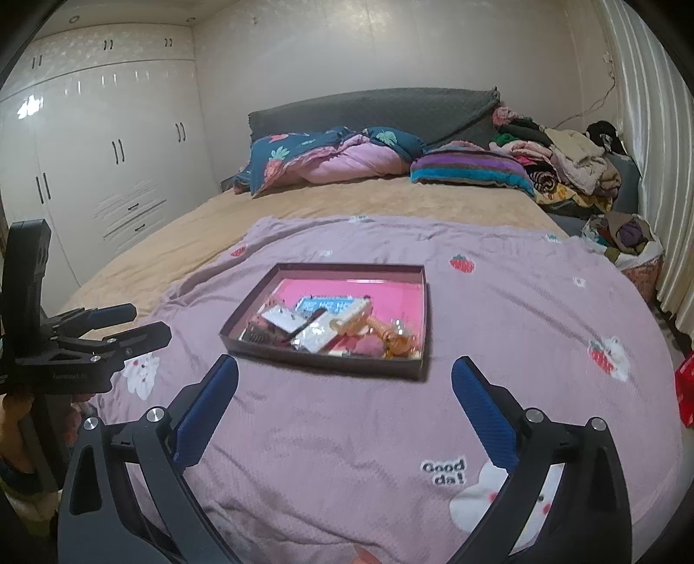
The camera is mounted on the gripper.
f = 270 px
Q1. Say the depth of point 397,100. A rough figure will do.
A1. ~169 centimetres

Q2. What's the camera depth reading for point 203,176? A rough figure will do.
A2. ~246 centimetres

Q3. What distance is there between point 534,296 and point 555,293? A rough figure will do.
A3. ~6 centimetres

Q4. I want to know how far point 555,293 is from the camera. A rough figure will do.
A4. ~39 centimetres

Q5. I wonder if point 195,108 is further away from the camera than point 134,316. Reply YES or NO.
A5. YES

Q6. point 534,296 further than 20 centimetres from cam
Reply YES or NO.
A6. YES

